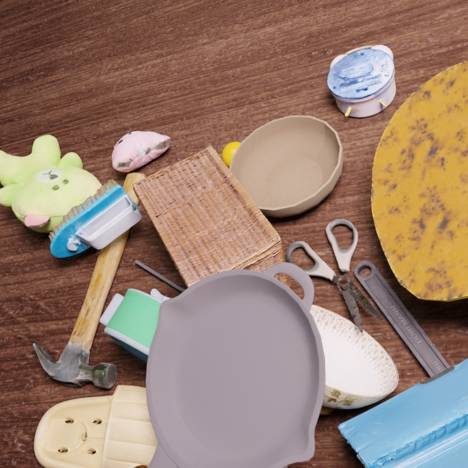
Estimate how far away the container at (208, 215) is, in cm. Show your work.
Opposite edges: (195, 153), (260, 271)
Real span across the line of sight ≈ 16.5 cm
Span in pixels = √((260 - 195)² + (271 - 153)²) = 135 px
Focal length ≈ 600 px
Distance from the camera = focal length × real span / span in pixels = 600 × 16.5 / 135 = 73.3 cm
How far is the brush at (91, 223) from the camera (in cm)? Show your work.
Opposite edges: (53, 255), (130, 198)
Real span across the line of sight ≈ 13.5 cm
Span in pixels = √((130 - 53)² + (255 - 198)²) = 96 px
Distance from the camera = focal length × real span / span in pixels = 600 × 13.5 / 96 = 84.4 cm
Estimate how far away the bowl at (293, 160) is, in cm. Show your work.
Opposite edges: (229, 167), (342, 167)
Real span across the line of sight ≈ 14.9 cm
Span in pixels = 342 - 229 = 113 px
Distance from the camera = focal length × real span / span in pixels = 600 × 14.9 / 113 = 79.1 cm
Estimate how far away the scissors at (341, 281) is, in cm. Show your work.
Opposite edges: (329, 223), (382, 321)
Real span across the line of sight ≈ 13.0 cm
Span in pixels = √((382 - 329)² + (321 - 223)²) = 111 px
Distance from the camera = focal length × real span / span in pixels = 600 × 13.0 / 111 = 70.3 cm
